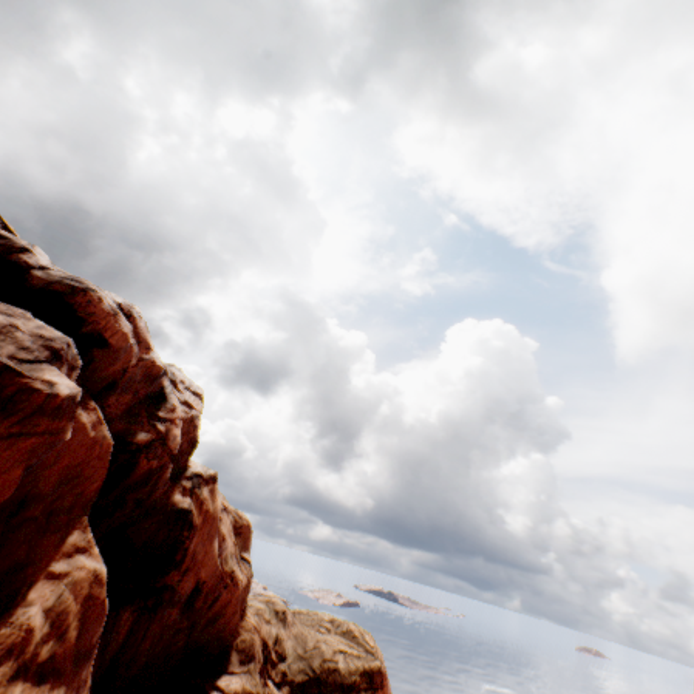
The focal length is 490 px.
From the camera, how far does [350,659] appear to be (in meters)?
22.8

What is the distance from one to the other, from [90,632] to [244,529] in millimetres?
14169

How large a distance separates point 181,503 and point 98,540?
2.49 metres

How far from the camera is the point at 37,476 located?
993 centimetres

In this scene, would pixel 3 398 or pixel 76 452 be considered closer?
pixel 3 398

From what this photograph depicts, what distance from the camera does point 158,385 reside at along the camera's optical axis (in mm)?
16375

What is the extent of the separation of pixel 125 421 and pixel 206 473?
16.4 feet

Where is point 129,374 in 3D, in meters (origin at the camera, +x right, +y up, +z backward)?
(-6.09, -0.70, -13.89)

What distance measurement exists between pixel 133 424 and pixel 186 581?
5766 millimetres

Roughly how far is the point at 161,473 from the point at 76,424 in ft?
17.7

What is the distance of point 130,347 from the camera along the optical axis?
43.4 feet

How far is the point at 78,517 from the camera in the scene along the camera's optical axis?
11.4 metres

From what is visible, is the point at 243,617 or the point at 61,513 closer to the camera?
the point at 61,513

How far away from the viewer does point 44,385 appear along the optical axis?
8039mm

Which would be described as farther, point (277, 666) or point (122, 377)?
point (277, 666)

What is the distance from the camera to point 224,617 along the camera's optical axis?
19.3m

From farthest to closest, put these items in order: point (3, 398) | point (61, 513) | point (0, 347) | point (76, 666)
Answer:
point (61, 513) → point (76, 666) → point (0, 347) → point (3, 398)

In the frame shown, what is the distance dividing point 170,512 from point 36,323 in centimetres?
828

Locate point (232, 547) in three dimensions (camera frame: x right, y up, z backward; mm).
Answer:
(-4785, -8204, -21452)

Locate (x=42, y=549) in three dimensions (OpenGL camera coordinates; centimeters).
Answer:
(-597, -389, -1006)

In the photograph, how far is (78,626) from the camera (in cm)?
1006

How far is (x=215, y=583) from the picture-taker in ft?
61.4

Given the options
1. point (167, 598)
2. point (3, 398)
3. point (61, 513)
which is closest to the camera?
point (3, 398)
